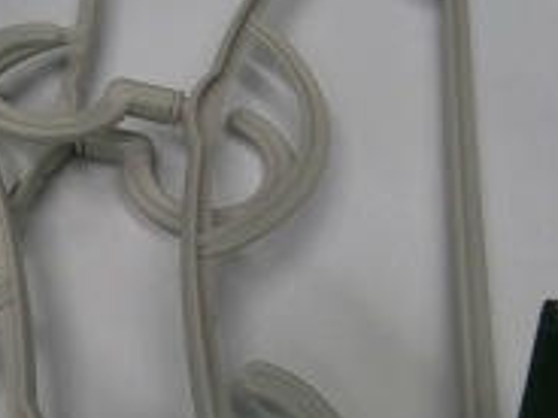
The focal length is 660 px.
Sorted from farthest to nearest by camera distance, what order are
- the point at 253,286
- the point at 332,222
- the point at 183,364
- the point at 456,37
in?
the point at 456,37
the point at 332,222
the point at 253,286
the point at 183,364

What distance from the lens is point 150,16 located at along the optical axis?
0.306m

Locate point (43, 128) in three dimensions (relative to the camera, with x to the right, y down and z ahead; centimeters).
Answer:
(-8.1, -2.8, 22.1)

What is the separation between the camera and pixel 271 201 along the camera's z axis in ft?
0.796

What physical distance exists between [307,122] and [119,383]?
130mm

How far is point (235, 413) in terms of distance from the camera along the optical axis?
0.195 meters

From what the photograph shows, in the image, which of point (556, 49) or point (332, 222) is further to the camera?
point (556, 49)

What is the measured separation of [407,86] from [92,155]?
0.439 feet

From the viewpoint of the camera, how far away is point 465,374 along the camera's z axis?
0.213 m

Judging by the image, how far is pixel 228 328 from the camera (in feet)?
0.695

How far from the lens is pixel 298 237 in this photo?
0.782 ft

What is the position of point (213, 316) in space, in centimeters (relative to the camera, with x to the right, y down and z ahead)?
(-2.1, 3.5, 21.4)

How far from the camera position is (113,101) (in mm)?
240

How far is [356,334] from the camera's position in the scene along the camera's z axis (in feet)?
0.713

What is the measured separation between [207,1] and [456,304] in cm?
18.0

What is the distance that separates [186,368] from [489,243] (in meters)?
0.115

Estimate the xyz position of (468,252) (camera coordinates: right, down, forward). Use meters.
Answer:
(0.063, 0.016, 0.243)

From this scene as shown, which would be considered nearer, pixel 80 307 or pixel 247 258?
pixel 80 307

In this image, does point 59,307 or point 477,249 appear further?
point 477,249

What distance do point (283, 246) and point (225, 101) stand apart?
0.075 meters

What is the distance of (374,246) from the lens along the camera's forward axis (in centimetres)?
24.0

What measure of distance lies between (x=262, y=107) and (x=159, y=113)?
44mm

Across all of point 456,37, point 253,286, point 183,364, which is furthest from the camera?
point 456,37
